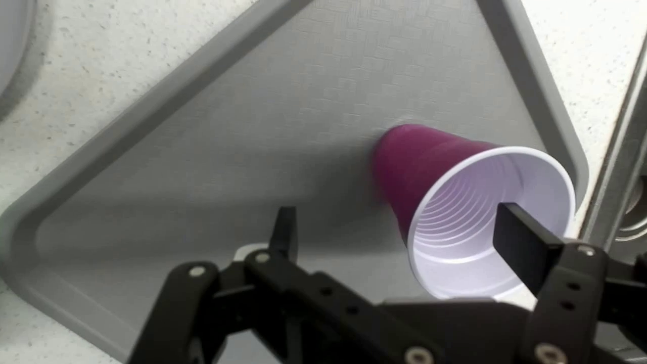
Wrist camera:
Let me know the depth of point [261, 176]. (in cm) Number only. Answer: 29.5
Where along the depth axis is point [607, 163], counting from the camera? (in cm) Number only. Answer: 33.3
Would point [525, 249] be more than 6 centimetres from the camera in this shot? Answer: yes
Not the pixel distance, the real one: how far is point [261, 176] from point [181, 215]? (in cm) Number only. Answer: 7.2
